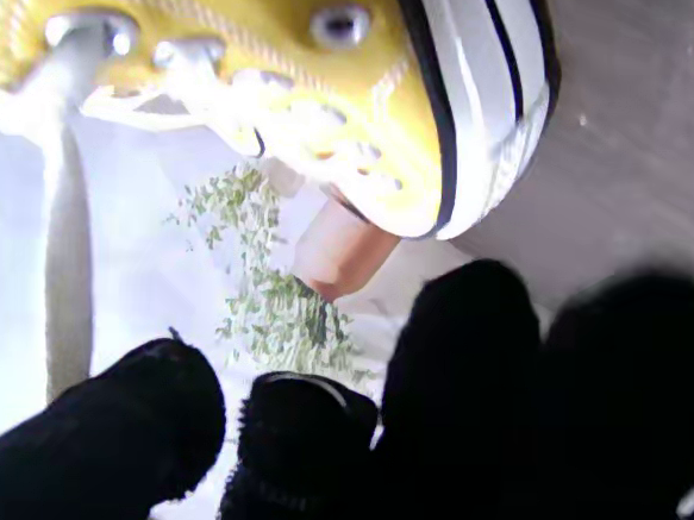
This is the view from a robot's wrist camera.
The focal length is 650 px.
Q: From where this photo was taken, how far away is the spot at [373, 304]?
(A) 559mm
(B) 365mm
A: (A)
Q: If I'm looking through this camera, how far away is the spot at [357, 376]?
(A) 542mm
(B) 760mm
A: (A)
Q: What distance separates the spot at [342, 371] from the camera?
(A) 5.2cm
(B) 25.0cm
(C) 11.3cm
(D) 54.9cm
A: (D)
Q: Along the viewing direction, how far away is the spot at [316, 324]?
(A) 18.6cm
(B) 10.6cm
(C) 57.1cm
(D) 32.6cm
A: (C)
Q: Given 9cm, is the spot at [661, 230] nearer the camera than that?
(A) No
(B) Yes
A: (A)
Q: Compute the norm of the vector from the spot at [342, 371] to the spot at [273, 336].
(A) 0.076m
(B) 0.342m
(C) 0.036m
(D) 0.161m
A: (A)
